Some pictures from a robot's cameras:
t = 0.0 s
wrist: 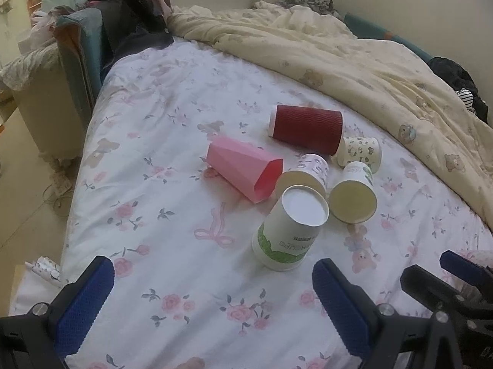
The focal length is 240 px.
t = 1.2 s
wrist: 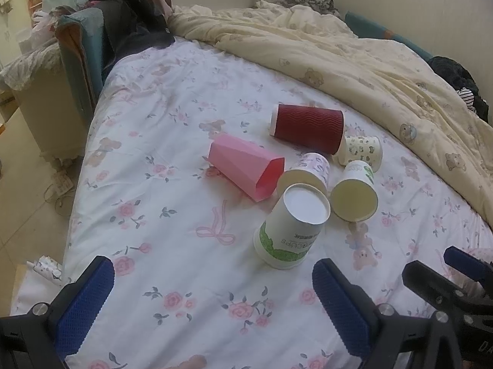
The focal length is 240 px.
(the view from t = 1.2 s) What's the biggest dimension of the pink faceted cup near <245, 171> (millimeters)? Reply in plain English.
Looks like 104 mm.
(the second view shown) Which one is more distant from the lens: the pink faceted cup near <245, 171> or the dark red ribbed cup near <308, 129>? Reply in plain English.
The dark red ribbed cup, by depth.
